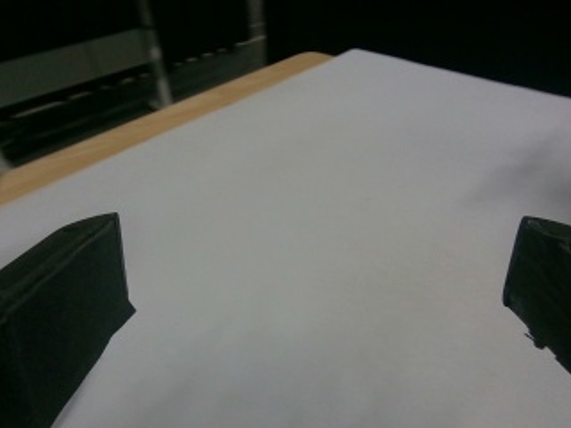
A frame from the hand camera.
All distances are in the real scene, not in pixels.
**Pixel (388, 214) to pixel (441, 368), how far?**
0.136 m

**What's the depth of pixel (441, 368) in this frame?**
0.224 m

**Is pixel (97, 116) further back in the scene than pixel (388, 214)?**
yes

**For the log: distance between pixel (97, 116) and pixel (204, 305)?**
1.736 m

**How much larger is the depth of pixel (52, 132) than that of pixel (256, 368)?**
1.360 m

**How much distance lies between pixel (256, 368) and pixel (448, 139), point to point?**
0.318 m

